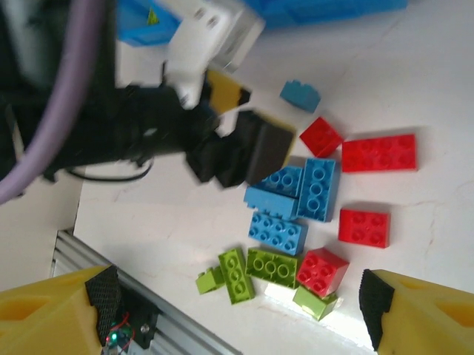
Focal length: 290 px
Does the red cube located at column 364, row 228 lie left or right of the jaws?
Right.
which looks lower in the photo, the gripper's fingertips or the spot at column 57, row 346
The spot at column 57, row 346 is lower in the photo.
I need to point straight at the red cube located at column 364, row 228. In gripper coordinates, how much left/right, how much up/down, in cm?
The in-plane displacement from the gripper axis to the red cube located at column 364, row 228 amounts to 12 cm to the right and 9 cm down.
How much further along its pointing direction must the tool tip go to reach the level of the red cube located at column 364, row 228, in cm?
15 cm.
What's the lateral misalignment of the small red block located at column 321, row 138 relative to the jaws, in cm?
Something like 9 cm to the right.
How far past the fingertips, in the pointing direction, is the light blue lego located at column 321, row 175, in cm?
Still 20 cm.
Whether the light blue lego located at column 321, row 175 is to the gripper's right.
yes
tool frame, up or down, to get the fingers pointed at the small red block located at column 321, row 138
To aim directly at the small red block located at column 321, row 138, the end effector must shift, in its own frame, down.
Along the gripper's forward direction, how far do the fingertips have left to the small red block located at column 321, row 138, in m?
I'd say 0.22 m.
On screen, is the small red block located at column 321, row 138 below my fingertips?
No.
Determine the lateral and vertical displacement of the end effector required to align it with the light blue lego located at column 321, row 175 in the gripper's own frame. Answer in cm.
It's 9 cm to the right and 6 cm down.
